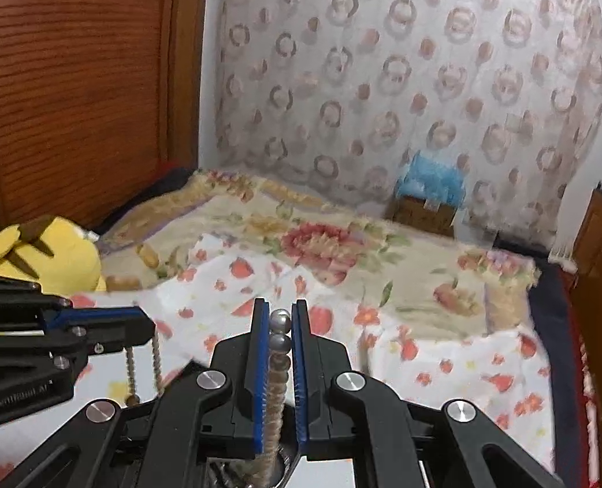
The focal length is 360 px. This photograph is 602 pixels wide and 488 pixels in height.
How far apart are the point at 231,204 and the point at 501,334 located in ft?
3.21

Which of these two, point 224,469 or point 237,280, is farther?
point 237,280

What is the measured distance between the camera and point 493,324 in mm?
892

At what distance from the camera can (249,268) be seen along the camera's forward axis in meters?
0.98

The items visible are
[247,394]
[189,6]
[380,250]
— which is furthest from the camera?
[189,6]

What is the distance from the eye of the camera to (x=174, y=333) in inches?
27.30

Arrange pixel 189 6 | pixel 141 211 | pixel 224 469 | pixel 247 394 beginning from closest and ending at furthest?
pixel 247 394, pixel 224 469, pixel 141 211, pixel 189 6

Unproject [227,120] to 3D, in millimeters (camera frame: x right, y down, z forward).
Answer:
(-472, -806, 2190)

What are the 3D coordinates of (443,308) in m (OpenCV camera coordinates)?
(0.408, 0.187, 0.952)

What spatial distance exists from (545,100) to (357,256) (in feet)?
4.55

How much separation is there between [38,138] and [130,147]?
379 millimetres

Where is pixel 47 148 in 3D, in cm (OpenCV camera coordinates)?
(-69.1, -25.3, 76.5)

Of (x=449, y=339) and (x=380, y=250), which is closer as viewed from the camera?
(x=449, y=339)

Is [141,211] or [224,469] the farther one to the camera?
[141,211]

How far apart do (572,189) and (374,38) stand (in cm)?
140.5

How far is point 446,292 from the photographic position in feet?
3.34

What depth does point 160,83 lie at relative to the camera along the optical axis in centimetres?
111.3

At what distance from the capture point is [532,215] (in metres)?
1.70

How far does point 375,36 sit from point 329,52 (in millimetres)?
277

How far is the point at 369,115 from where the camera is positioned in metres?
1.87

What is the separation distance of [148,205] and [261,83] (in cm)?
126.1

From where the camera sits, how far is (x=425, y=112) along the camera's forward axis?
5.775ft

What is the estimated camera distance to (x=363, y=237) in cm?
122.4
